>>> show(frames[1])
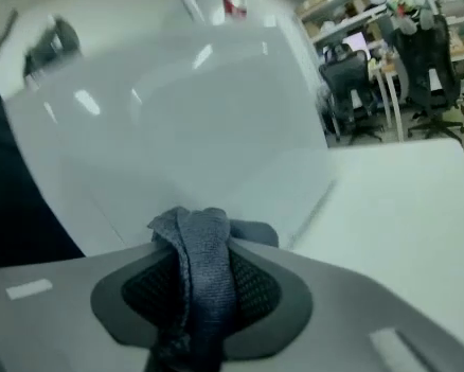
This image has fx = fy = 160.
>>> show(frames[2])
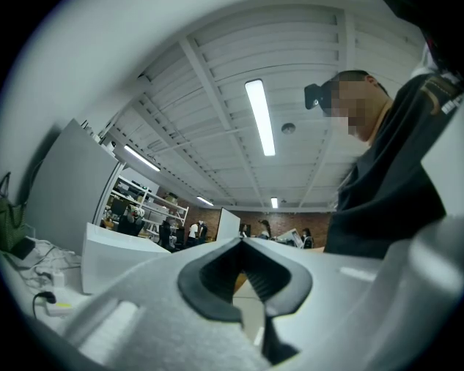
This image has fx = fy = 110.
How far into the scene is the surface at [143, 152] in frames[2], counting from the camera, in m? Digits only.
2.43

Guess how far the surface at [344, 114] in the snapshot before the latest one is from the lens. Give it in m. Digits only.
1.29

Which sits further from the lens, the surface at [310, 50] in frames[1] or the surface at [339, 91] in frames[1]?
surface at [310, 50] in frames[1]

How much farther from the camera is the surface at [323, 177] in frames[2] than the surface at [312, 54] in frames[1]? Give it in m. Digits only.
0.72

